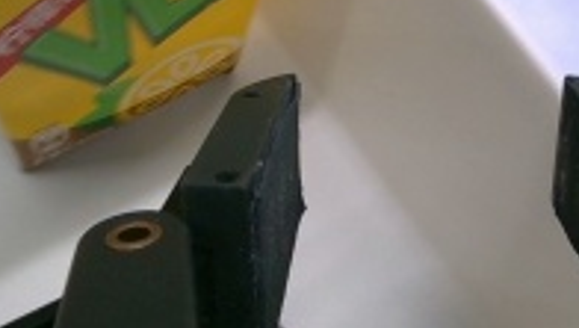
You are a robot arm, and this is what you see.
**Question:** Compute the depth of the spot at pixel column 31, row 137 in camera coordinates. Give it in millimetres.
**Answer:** I'd say 158 millimetres.

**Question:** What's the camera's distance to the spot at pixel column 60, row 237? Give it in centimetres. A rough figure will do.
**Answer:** Approximately 17 centimetres.

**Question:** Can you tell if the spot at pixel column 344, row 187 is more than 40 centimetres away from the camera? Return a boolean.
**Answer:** false

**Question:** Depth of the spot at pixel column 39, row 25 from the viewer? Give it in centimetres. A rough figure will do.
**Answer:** I'd say 12 centimetres.

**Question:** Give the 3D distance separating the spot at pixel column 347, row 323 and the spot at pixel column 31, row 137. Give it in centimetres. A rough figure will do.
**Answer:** Approximately 9 centimetres.

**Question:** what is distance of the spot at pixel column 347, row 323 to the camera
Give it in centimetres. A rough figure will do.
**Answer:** Depth: 18 centimetres.

